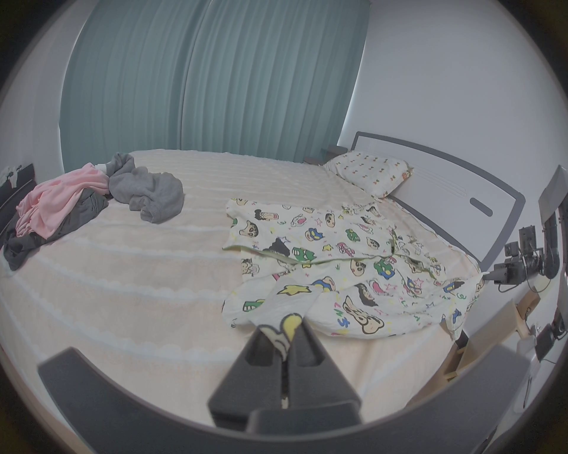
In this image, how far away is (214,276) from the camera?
0.21 metres

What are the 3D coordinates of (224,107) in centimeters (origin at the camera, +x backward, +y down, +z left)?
(-112.0, -108.0, 52.2)

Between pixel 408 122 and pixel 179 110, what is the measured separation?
1.89 meters

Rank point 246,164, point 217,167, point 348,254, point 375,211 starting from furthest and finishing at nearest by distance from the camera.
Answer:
point 246,164 > point 217,167 > point 375,211 > point 348,254

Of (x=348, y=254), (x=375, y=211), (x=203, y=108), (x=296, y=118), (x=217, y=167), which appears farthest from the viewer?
(x=296, y=118)

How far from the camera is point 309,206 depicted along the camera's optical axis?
19.78 inches

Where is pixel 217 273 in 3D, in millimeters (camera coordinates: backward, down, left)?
(-215, 70, 98)

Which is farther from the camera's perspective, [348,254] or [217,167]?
[217,167]

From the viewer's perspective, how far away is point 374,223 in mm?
486

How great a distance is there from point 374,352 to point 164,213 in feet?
1.42

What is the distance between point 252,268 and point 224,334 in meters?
0.11

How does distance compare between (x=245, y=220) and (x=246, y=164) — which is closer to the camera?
(x=245, y=220)

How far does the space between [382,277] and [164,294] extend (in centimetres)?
37.2

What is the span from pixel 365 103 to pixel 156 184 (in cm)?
184.7

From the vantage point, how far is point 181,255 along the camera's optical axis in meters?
0.23

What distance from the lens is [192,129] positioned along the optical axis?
1.13 meters

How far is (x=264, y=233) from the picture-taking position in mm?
287

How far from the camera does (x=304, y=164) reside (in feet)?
4.29

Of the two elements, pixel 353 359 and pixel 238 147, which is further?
pixel 238 147

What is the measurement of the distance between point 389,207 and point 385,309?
2.543 ft

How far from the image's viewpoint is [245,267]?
0.23 metres

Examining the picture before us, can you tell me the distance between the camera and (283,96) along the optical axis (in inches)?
47.37

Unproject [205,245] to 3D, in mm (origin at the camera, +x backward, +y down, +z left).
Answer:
(-259, 33, 141)
